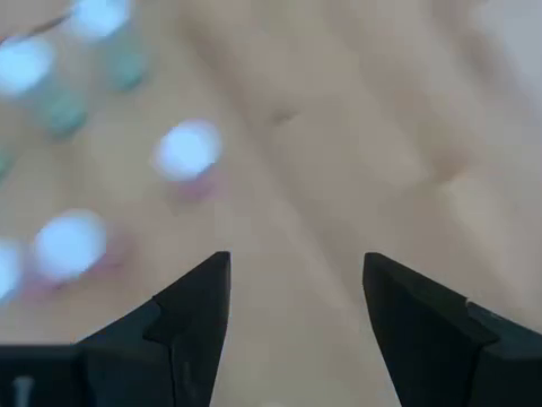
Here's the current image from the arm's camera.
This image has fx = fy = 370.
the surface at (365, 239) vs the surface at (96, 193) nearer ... the surface at (96, 193)
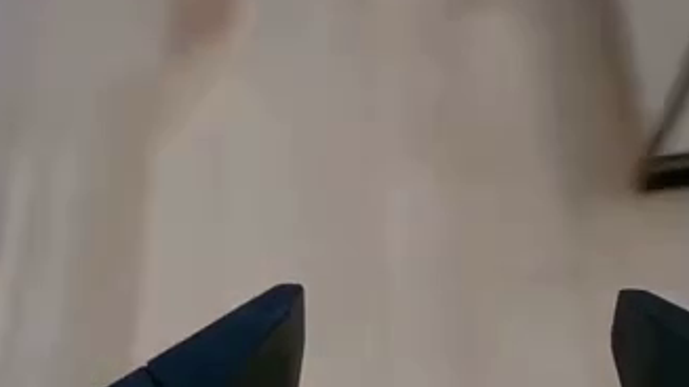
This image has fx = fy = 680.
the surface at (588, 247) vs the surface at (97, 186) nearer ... the surface at (588, 247)
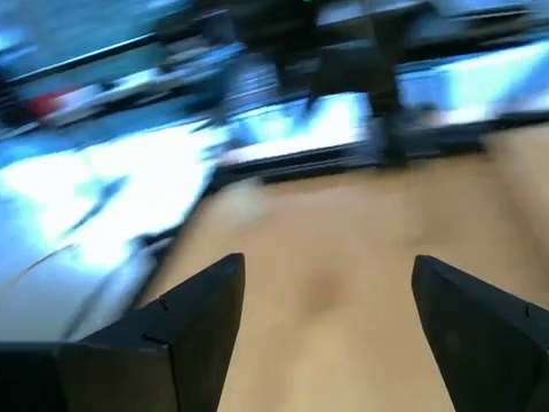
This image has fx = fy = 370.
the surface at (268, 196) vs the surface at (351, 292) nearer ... the surface at (351, 292)
